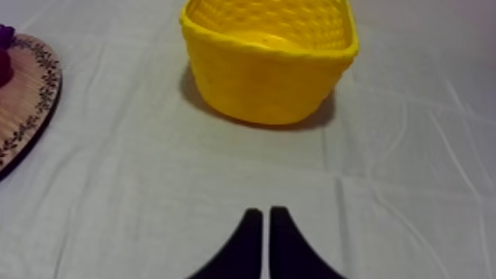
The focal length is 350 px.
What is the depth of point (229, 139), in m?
0.355
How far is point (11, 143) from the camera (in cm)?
27.2
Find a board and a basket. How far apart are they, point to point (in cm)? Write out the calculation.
Board: at (16, 120), depth ~ 29.3 cm
Basket: at (270, 51), depth ~ 28.8 cm
Difference in the image plane ~ 27.3 cm
Depth difference = 29.3 - 28.8 = 0.5 cm
Distance = sqrt(difference in the image plane**2 + depth difference**2) = sqrt(27.3**2 + 0.5**2) = 27.3 cm
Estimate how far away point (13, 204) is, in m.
0.246
